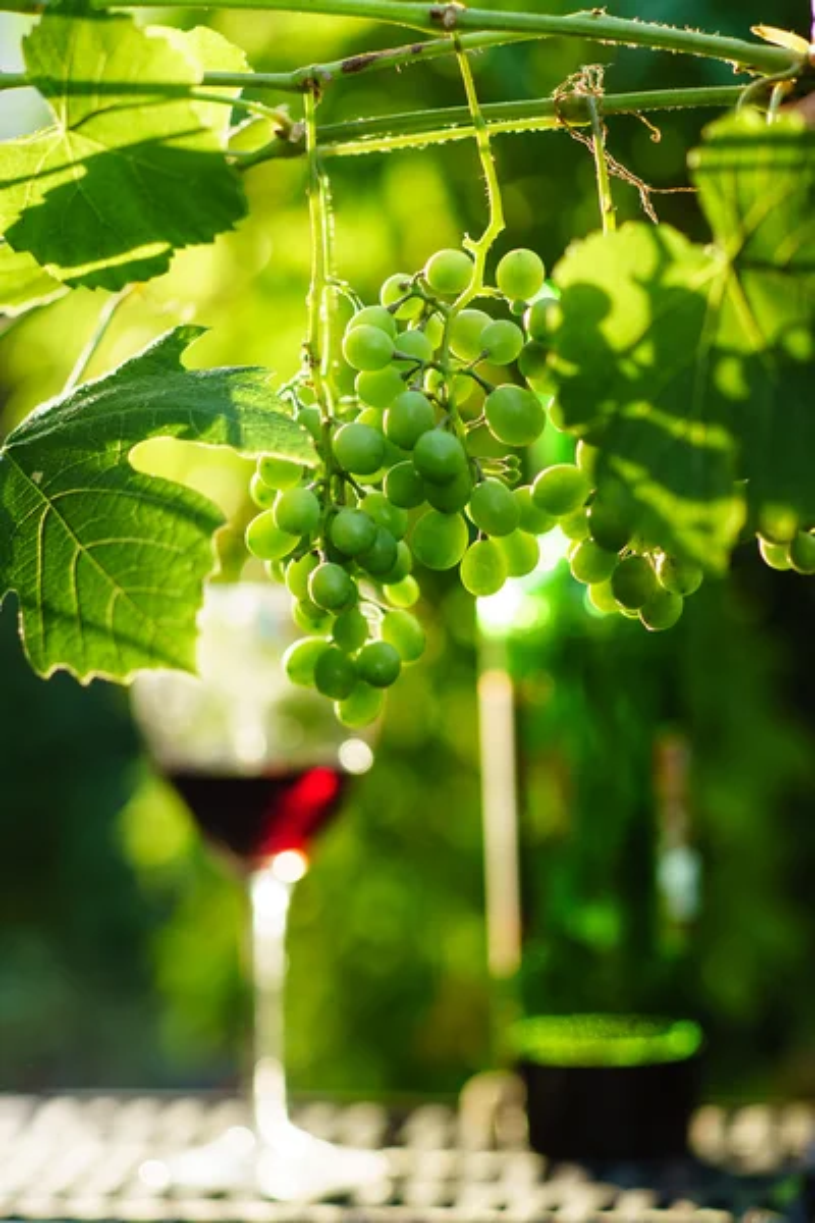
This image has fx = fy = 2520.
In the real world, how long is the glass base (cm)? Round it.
8 centimetres
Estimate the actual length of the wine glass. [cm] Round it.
25 centimetres
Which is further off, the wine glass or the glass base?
the wine glass
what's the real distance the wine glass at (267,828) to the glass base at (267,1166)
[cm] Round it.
17 centimetres
